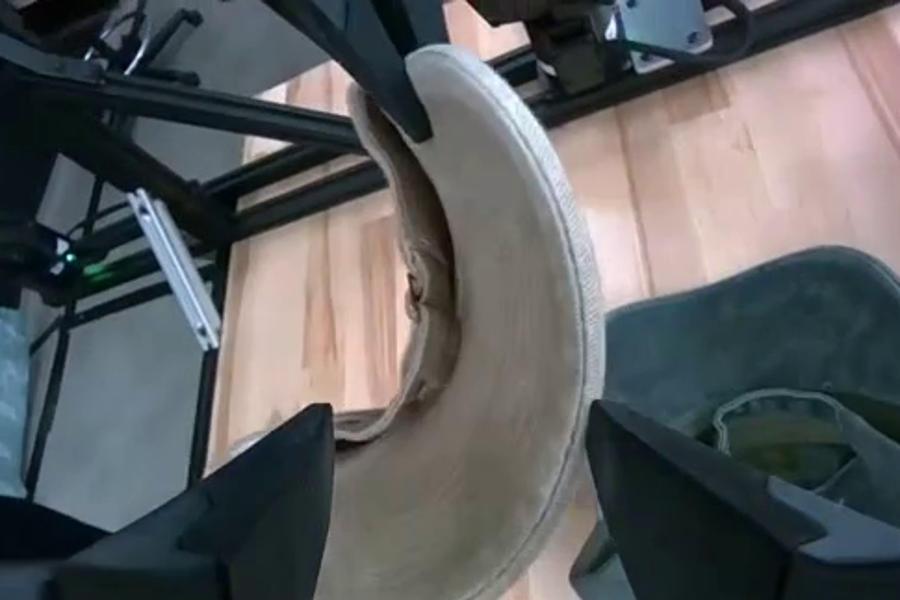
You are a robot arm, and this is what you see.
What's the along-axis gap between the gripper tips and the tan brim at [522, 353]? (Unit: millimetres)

approx. 32 millimetres

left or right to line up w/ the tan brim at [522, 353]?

right

